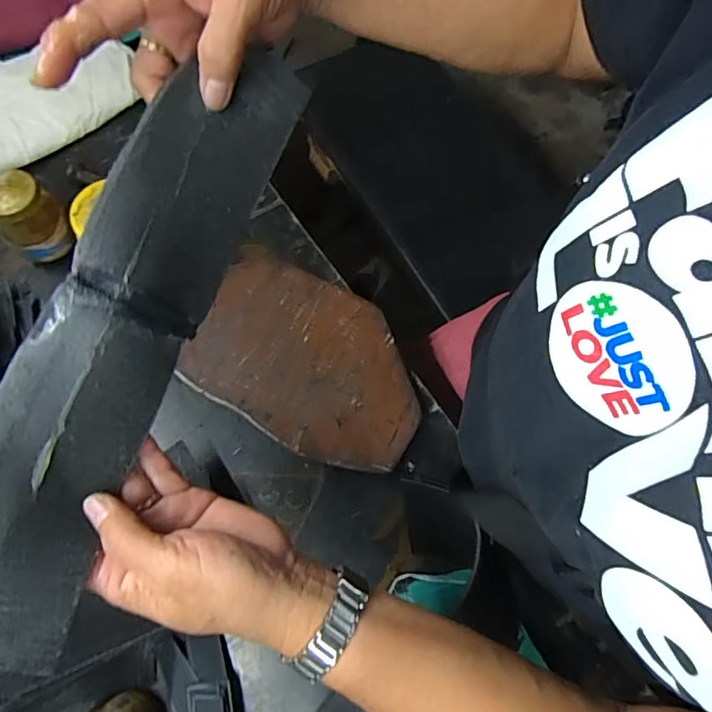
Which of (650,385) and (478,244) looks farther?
(478,244)

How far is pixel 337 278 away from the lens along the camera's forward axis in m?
0.58

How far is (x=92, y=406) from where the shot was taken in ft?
0.85

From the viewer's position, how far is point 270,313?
1.781ft

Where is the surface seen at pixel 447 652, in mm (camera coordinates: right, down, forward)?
(48, 157, 273)

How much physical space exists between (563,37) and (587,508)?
0.949 ft

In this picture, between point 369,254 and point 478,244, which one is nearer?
point 478,244

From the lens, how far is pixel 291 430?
49.6 centimetres

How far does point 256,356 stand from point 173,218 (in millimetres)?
252

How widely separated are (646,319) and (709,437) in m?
0.05

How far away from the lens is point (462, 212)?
799 mm

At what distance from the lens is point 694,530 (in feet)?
0.61

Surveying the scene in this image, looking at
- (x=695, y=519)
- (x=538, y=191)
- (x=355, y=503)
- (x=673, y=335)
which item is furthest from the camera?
(x=538, y=191)

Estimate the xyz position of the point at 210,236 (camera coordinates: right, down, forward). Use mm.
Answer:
(-87, -71, 303)

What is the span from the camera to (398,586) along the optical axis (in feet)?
1.53

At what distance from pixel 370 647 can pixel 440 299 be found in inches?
24.38

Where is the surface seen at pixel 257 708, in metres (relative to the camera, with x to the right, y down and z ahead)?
(-0.084, 0.299, 0.427)

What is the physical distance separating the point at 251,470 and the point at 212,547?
0.840ft

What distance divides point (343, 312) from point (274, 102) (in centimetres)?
26.1

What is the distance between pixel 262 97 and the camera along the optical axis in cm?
30.3

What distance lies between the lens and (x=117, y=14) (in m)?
0.26

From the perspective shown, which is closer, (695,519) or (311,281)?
(695,519)

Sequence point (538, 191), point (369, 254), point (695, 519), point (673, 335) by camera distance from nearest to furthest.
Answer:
1. point (695, 519)
2. point (673, 335)
3. point (538, 191)
4. point (369, 254)
